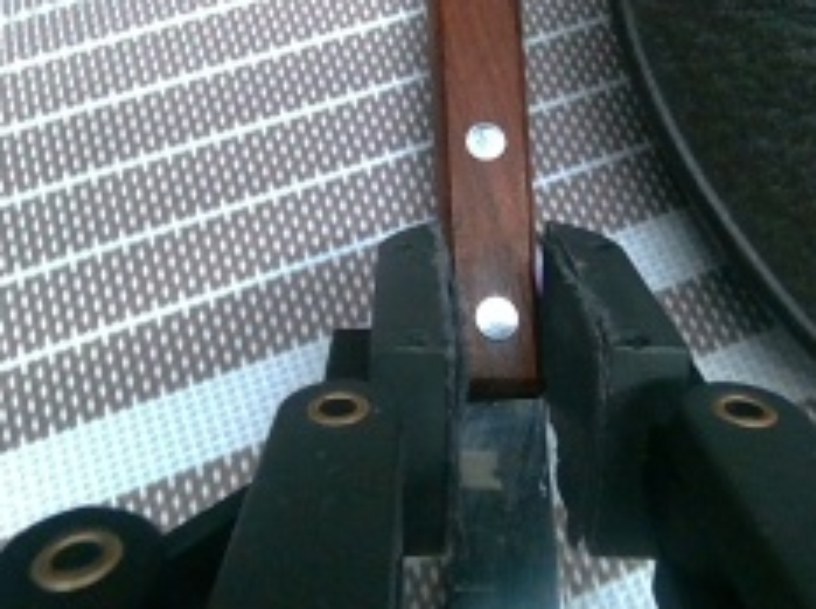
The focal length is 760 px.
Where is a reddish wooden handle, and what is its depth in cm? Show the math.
Pixel: (485, 208)
Edge pixels: (438, 126), (526, 121)
Size in the image = sqrt((526 - 438)^2 + (126 - 121)^2) = 88 px
True size ≈ 1.1 cm
Depth = focal length * true size / size in the image = 760 * 1.1 / 88 = 9.5 cm
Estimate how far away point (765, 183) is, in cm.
10.1
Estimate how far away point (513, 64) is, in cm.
9.9
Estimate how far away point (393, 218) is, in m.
0.119
